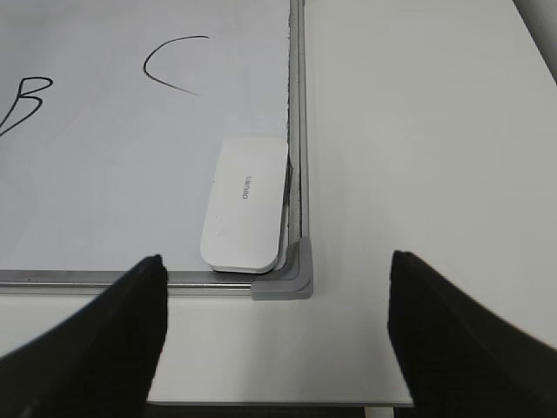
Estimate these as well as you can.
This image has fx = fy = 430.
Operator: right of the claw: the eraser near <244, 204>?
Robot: No
